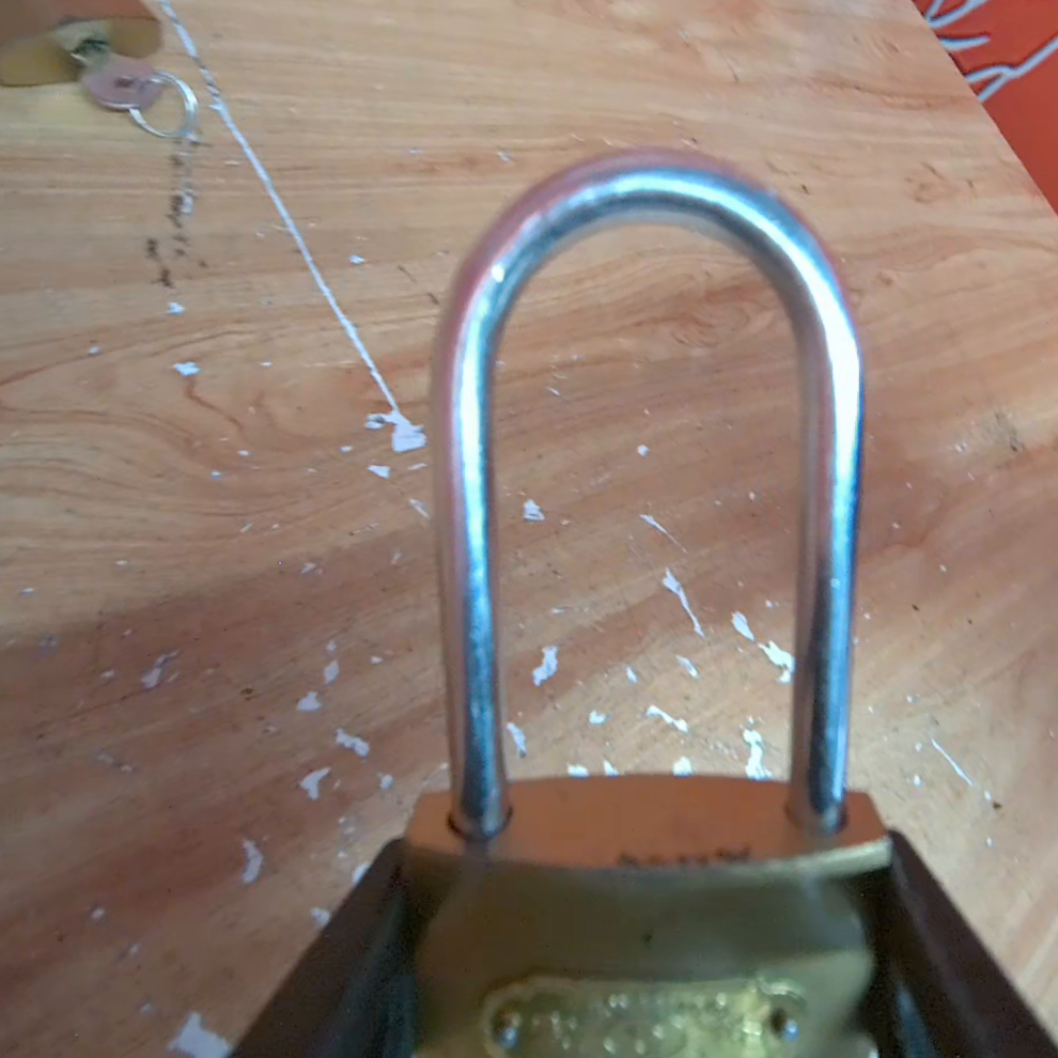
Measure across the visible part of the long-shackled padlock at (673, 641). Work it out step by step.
True size ≈ 4.5 cm
Opposite edges: (445, 641), (851, 641)
Apparent size = 851 − 445 = 406 px
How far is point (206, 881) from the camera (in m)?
0.150
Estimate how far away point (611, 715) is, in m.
0.209
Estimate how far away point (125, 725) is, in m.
0.155
